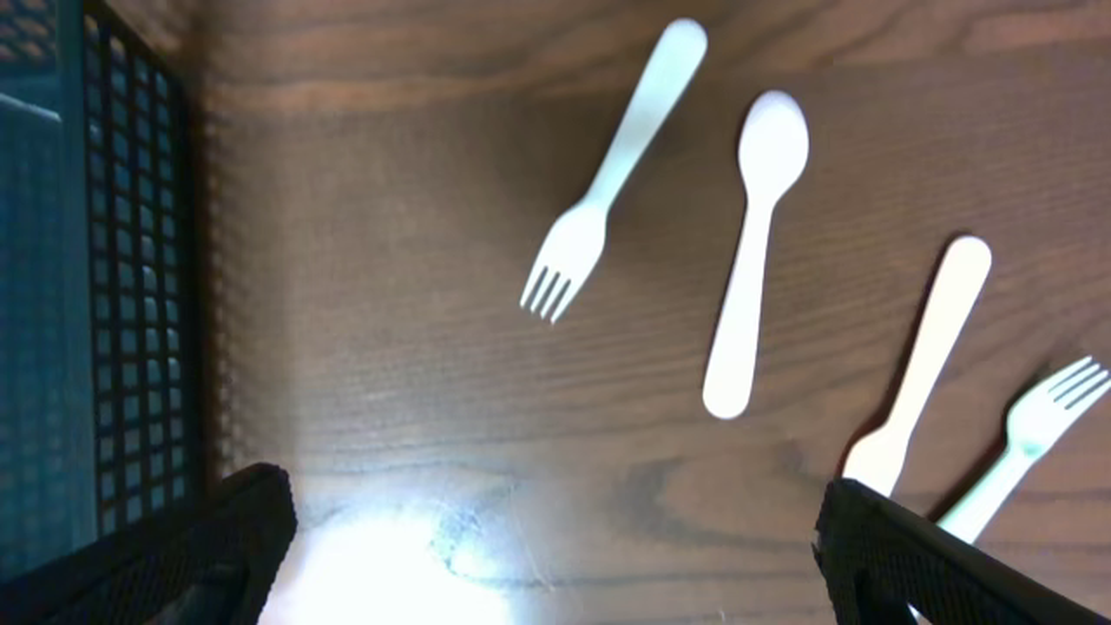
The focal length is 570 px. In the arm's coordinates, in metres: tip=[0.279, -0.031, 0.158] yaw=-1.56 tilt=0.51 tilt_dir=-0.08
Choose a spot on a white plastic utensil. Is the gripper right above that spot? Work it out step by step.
White plastic utensil: at (874, 462)
Spot straight below the gripper: (531, 414)
Offset right in the image ≈ 0.165 m
Offset up in the image ≈ -0.022 m
Image right, in the arm's axes = (cos(yaw), sin(yaw)) = (cos(-1.56), sin(-1.56)) = (0.011, -1.000)
Image up, in the arm's axes = (-sin(yaw), cos(yaw)) = (1.000, 0.011)
Move = offset right × image right + offset up × image up = 0.165 × (0.011, -1.000) + (-0.022) × (1.000, 0.011) = (-0.020, -0.165) m
New position = tip + move = (0.279, -0.031) + (-0.020, -0.165) = (0.259, -0.196) m
Length of the move = √((-0.020)² + (-0.165)²) = 0.166 m
Lined up (within 0.02 m)? 0.166 ≥ 0.02, so no
